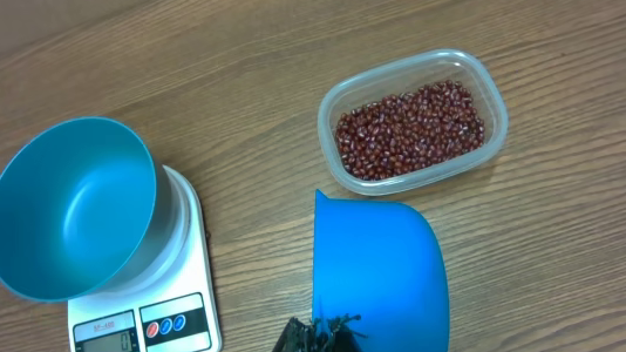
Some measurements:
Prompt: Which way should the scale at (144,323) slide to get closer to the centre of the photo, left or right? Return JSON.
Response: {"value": "right"}

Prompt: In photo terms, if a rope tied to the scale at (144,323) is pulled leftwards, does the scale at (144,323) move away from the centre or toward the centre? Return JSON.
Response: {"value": "away from the centre"}

